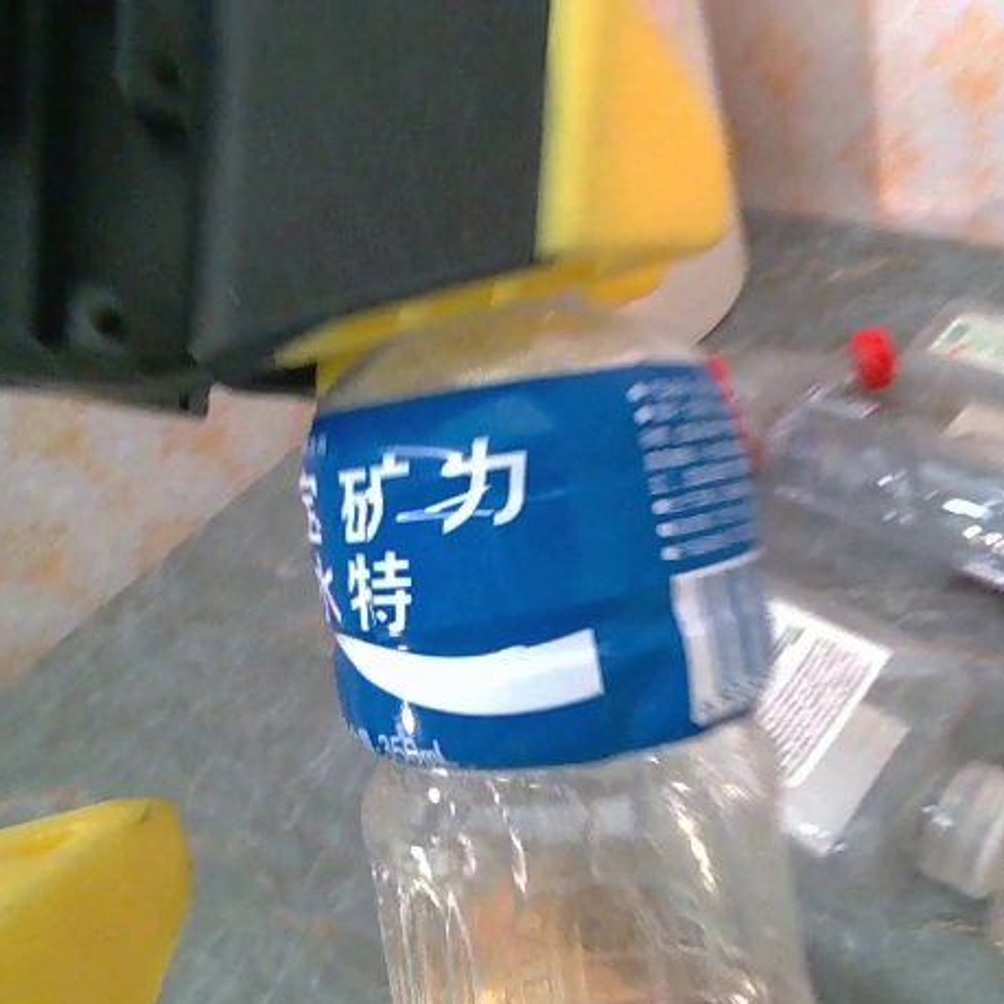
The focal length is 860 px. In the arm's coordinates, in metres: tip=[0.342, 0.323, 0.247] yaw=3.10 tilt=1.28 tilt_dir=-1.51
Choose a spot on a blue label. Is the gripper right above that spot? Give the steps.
Blue label: pixel (534, 547)
Going straight down, the gripper lands at: (663, 906)
Gap right in the image ≈ -0.002 m
Gap up in the image ≈ 0.024 m
Image right, in the arm's axes = (cos(yaw), sin(yaw)) = (cos(3.10), sin(3.10)) = (-0.999, 0.042)
Image up, in the arm's axes = (-sin(yaw), cos(yaw)) = (-0.042, -0.999)
Move = gap right × image right + gap up × image up = -0.002 × (-0.999, 0.042) + 0.024 × (-0.042, -0.999) = (0.001, -0.024) m
Target = tip + move = (0.342, 0.323) + (0.001, -0.024) = (0.343, 0.299) m
Distance to move = √(0.001² + (-0.024)²) = 0.024 m
Lined up (within 0.02 m)? 0.024 ≥ 0.02, so no
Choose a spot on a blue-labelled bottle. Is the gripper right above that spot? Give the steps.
Blue-labelled bottle: pixel (528, 497)
Going straight down, the gripper lands at: (663, 906)
Gap right in the image ≈ -0.001 m
Gap up in the image ≈ 0.028 m
Image right, in the arm's axes = (cos(yaw), sin(yaw)) = (cos(3.10), sin(3.10)) = (-0.999, 0.042)
Image up, in the arm's axes = (-sin(yaw), cos(yaw)) = (-0.042, -0.999)
Move = gap right × image right + gap up × image up = -0.001 × (-0.999, 0.042) + 0.028 × (-0.042, -0.999) = (0.000, -0.028) m
Target = tip + move = (0.342, 0.323) + (0.000, -0.028) = (0.342, 0.295) m
Distance to move = √(0.000² + (-0.028)²) = 0.028 m
Lined up (within 0.02 m)? 0.028 ≥ 0.02, so no
